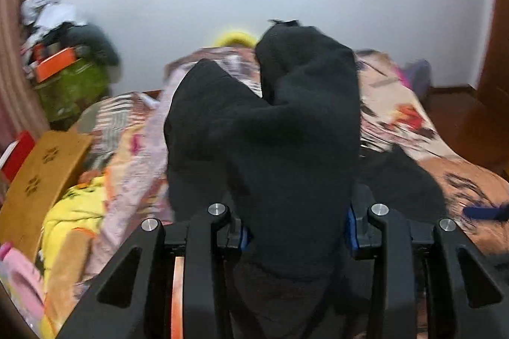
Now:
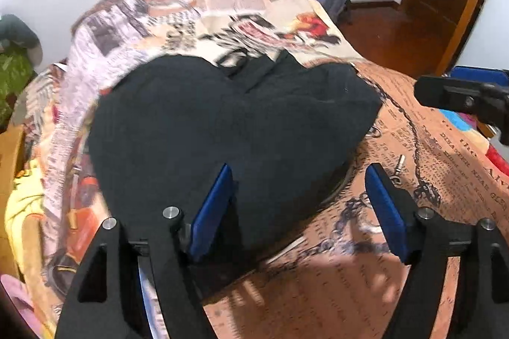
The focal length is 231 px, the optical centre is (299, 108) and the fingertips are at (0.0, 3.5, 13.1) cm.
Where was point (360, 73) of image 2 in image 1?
[462, 173]
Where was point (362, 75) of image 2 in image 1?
[466, 176]
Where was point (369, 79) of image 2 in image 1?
[470, 179]
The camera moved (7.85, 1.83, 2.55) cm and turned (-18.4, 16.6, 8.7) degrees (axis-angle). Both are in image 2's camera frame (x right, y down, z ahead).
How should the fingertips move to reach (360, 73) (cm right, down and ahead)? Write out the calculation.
Match in image 1: (462, 173)
Lens distortion: too large to triangulate
Estimated depth ≈ 32.8 cm
Right of the camera ≈ 8.9 cm
Down from the camera ≈ -5.2 cm
Offset = (right, down, depth) - fingertips = (8.9, -5.2, 32.8) - (0.0, 3.5, 13.1) = (8.9, -8.7, 19.7) cm
Between the fingers? no
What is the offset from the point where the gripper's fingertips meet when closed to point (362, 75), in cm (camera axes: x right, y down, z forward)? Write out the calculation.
Match in image 1: (466, 176)
Lens distortion: too large to triangulate
Estimated depth ≈ 32.3 cm
Right of the camera ≈ 9.2 cm
Down from the camera ≈ -4.9 cm
Offset = (right, down, depth) - fingertips = (9.2, -4.9, 32.3) - (0.0, 3.5, 13.1) = (9.2, -8.4, 19.2) cm
Between the fingers? no
